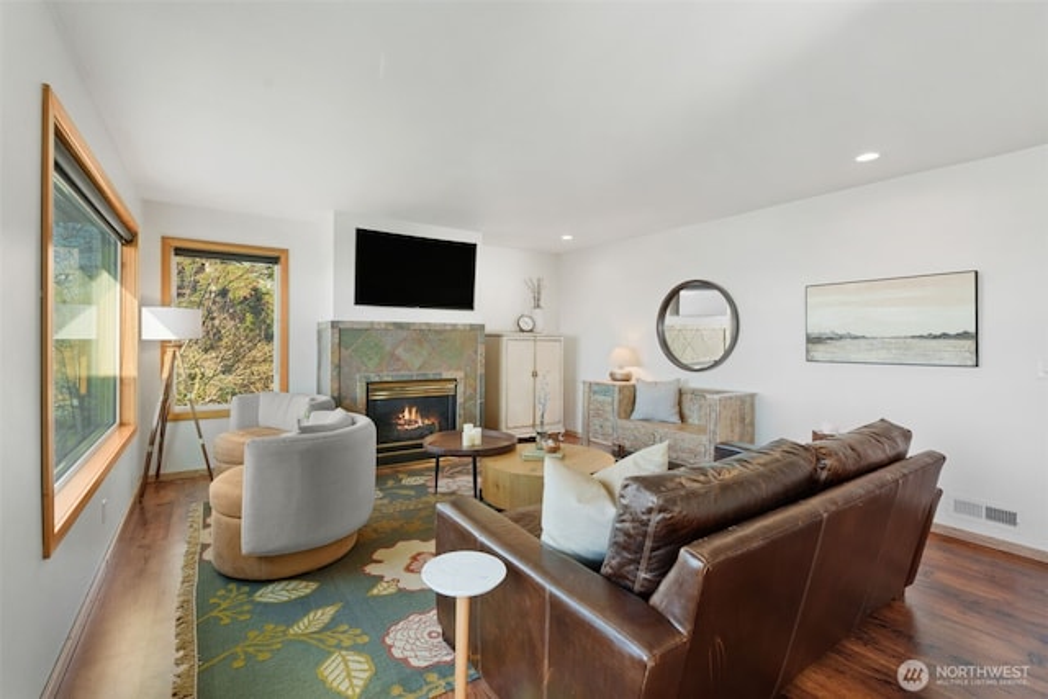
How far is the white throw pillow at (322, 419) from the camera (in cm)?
310.7
